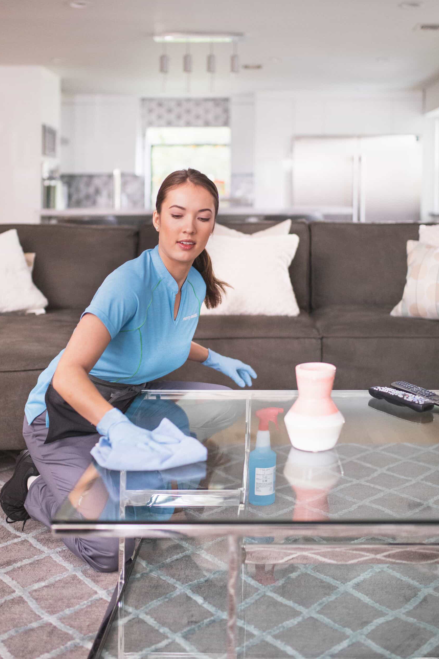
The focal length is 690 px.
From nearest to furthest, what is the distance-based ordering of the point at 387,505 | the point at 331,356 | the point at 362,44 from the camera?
the point at 387,505 < the point at 331,356 < the point at 362,44

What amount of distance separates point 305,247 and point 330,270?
0.52ft

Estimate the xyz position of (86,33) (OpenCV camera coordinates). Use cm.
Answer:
(-114, -253, 576)

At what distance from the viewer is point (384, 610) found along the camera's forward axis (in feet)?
5.00

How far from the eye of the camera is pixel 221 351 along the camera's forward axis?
263 cm

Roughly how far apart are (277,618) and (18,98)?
271 inches

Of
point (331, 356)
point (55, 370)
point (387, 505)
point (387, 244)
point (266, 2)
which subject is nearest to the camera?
point (387, 505)

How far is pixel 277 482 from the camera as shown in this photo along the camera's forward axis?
49.5 inches

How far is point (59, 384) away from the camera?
4.28ft

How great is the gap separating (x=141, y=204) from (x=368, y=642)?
801cm

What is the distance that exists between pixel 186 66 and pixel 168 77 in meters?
1.82

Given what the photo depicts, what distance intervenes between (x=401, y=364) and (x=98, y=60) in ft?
17.5

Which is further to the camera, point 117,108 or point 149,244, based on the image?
point 117,108

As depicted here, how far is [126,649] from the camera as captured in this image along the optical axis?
137 cm

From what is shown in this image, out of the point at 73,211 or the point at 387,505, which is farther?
the point at 73,211

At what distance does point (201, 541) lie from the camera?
1878 mm

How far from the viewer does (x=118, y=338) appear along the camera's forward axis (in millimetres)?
1622

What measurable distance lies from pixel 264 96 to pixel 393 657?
25.6 feet

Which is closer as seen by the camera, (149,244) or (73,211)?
(149,244)

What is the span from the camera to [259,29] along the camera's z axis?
569 cm

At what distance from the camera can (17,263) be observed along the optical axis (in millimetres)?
3023

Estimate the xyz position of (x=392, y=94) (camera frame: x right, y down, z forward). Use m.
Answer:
(2.12, -2.88, 8.36)

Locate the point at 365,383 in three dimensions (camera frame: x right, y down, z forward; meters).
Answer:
(0.55, 0.20, 2.63)
